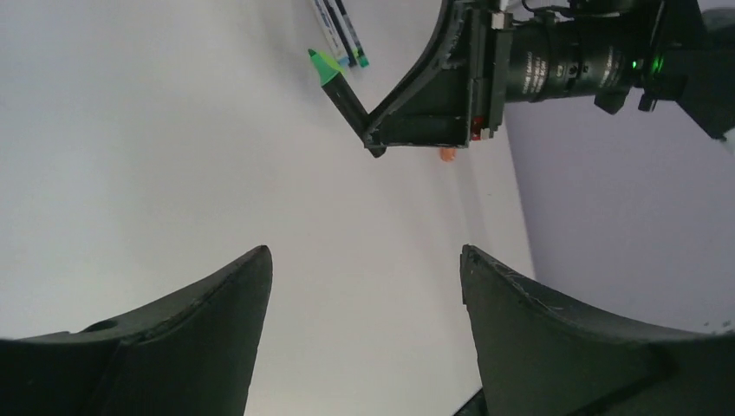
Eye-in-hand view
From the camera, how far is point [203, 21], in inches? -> 11.0
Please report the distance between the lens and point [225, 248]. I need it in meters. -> 0.260
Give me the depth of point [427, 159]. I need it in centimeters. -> 51.2
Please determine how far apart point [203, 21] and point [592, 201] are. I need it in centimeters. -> 77.5
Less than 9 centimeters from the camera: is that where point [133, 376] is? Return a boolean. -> true
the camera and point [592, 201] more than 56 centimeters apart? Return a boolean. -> true
